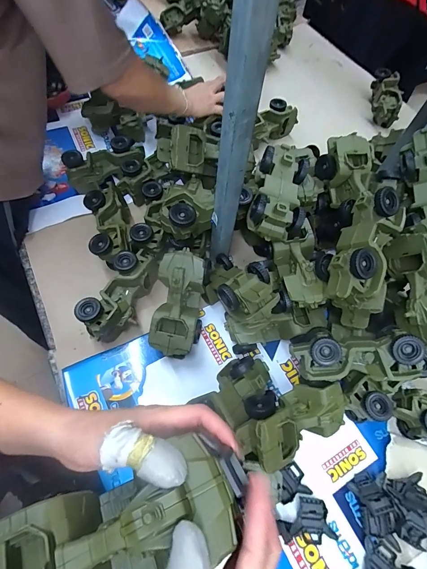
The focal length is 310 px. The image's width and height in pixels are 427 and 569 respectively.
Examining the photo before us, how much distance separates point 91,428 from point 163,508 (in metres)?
0.07

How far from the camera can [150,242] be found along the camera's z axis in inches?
24.06

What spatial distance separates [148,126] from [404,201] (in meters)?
0.66

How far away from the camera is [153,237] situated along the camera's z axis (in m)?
0.61

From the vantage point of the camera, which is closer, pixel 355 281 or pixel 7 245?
pixel 355 281

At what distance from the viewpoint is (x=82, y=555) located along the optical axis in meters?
0.19

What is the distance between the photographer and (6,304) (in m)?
0.81

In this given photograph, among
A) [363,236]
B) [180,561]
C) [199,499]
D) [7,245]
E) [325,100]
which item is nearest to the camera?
[180,561]

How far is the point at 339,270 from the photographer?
460 mm

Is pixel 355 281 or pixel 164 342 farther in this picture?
pixel 164 342

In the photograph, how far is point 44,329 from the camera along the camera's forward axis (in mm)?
586

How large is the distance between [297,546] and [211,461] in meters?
0.38

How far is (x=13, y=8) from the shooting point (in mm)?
394

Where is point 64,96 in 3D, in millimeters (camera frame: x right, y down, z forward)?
(-402, -510, 831)

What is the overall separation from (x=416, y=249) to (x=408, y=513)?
0.39 meters

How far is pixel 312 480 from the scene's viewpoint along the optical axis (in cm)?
49.1

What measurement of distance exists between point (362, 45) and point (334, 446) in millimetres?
1269

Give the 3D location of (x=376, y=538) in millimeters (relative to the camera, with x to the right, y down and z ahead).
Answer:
(242, 378, 457)

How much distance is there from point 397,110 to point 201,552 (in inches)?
40.31

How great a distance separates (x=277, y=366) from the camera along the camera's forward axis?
0.57m

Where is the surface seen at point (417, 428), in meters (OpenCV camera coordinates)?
(0.332, 0.235, 0.500)

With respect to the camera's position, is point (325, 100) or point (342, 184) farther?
point (325, 100)

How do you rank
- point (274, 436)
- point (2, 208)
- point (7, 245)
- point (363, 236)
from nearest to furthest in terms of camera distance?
point (274, 436)
point (363, 236)
point (2, 208)
point (7, 245)
